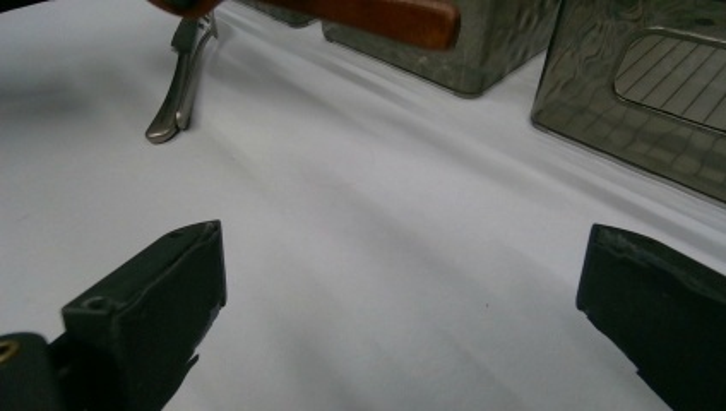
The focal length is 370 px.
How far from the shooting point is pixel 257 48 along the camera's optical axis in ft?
0.981

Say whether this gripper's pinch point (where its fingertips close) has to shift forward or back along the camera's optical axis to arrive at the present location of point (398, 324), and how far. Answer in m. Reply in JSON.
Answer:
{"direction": "forward", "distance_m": 0.023}

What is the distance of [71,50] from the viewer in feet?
1.082

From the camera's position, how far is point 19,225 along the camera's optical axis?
0.187 m

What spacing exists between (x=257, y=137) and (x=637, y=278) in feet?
0.635

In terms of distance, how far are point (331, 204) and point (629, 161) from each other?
0.472 feet

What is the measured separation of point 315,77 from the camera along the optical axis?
10.17 inches

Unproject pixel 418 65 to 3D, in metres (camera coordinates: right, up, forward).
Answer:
(0.037, 0.091, 0.239)

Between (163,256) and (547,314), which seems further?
(547,314)

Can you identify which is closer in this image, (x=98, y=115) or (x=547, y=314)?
(x=547, y=314)

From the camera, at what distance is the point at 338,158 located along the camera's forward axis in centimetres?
19.9

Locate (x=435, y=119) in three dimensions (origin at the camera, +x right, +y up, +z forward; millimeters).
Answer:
(43, 51, 215)

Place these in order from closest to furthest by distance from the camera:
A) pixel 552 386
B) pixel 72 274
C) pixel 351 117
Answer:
pixel 552 386, pixel 72 274, pixel 351 117

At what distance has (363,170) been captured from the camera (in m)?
0.191

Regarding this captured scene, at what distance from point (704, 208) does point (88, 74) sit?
40.5cm

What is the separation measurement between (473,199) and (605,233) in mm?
92

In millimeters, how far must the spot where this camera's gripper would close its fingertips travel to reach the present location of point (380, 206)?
62

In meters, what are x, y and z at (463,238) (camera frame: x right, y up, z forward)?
(0.043, -0.014, 0.157)

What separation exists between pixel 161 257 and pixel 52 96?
301mm

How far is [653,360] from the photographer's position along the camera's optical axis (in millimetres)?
72

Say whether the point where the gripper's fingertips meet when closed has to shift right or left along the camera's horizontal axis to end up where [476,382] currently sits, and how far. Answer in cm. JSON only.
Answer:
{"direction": "right", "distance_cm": 2.8}

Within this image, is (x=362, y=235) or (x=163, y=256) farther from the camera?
(x=362, y=235)

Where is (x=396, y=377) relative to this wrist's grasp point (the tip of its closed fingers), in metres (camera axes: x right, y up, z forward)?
(0.002, -0.048, 0.010)

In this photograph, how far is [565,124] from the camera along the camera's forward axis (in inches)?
7.47

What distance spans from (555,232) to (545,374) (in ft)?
0.199

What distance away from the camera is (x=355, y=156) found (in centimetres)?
19.9

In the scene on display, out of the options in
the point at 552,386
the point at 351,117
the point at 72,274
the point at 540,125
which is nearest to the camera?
the point at 552,386
